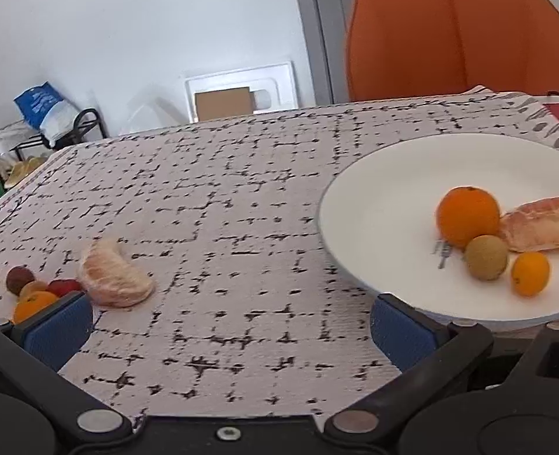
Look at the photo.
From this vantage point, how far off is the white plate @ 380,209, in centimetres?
The white plate @ 380,209 sits about 30.9cm away.
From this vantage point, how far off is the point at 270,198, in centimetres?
The point at 270,198 sits about 37.1cm away.
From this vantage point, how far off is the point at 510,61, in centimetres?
The point at 510,61 sits about 71.1cm away.
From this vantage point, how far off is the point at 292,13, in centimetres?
The point at 292,13 sits about 158.2cm away.
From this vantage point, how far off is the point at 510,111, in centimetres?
The point at 510,111 sits about 43.1cm away.
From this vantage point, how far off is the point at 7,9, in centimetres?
The point at 7,9 sits about 164.7cm away.
